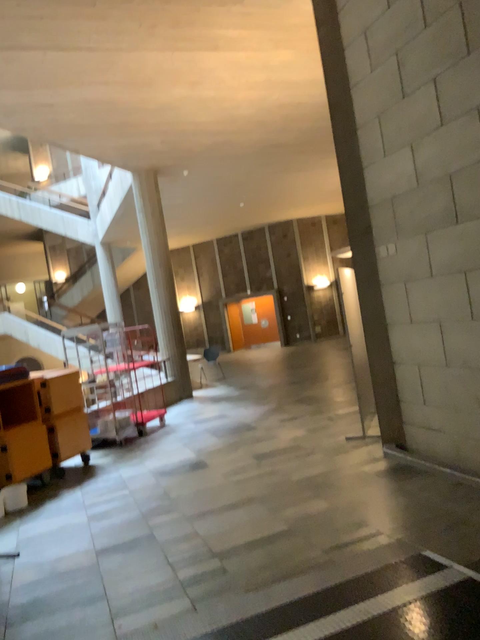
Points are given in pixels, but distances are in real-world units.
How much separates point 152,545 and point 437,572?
6.81ft

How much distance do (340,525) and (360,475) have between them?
103 cm

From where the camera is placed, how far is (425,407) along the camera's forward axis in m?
4.89

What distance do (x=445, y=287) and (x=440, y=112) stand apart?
4.58 feet

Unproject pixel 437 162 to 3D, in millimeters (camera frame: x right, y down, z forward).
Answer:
(1594, -1262, 4355)

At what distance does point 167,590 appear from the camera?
10.9 feet

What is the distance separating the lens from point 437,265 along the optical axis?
14.9 ft

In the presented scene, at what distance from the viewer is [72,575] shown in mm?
3750

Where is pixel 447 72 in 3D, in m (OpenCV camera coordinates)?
(1.58, -1.87, 4.10)

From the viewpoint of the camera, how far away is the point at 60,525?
4.77m

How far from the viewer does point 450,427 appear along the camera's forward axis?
4594 millimetres

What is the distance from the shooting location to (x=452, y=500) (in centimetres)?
395

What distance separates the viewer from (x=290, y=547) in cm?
362

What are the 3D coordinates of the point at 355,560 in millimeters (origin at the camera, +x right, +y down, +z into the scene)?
(698, 1481, 3287)

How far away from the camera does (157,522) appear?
4473 millimetres
